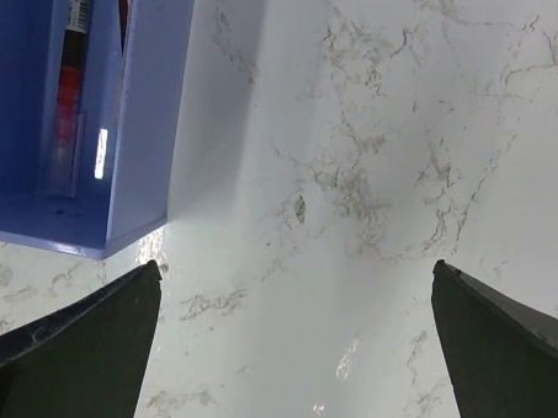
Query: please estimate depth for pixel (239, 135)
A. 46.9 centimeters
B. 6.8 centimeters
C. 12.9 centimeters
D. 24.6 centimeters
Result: D
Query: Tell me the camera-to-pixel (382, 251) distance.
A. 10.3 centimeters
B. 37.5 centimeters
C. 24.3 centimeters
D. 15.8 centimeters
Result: C
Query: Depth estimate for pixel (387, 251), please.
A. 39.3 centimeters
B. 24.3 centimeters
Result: B
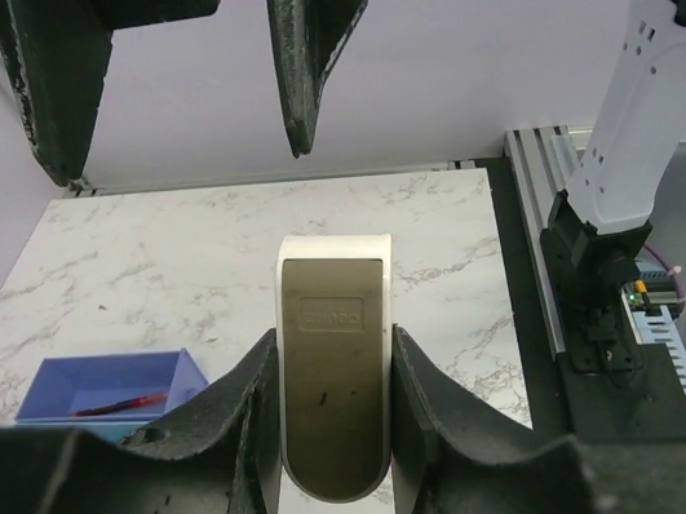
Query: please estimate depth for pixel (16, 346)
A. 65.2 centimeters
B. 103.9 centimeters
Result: A
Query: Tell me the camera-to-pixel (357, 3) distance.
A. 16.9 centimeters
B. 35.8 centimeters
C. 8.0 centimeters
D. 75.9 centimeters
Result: A
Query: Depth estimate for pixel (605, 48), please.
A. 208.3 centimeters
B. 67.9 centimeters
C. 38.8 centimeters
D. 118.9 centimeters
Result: B
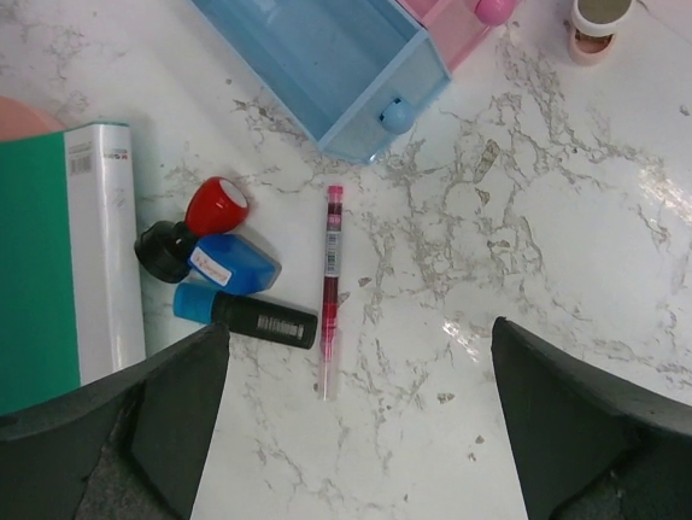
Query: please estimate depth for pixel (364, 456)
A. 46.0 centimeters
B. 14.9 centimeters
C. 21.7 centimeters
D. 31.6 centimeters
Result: D
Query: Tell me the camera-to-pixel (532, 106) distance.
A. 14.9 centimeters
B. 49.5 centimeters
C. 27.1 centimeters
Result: C
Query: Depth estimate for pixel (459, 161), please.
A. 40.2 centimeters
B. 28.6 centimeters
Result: B
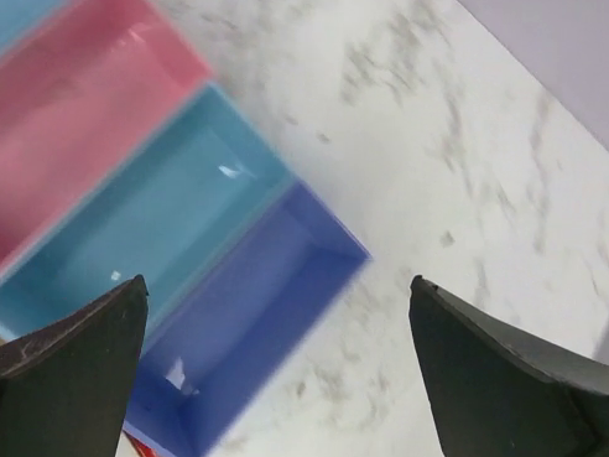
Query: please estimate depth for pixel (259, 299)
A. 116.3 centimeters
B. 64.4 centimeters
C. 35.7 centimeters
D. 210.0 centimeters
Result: C
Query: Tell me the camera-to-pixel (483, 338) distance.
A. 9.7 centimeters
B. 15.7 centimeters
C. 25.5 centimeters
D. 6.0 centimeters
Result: A
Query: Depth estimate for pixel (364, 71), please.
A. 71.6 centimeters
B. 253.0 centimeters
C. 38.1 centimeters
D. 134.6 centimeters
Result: C
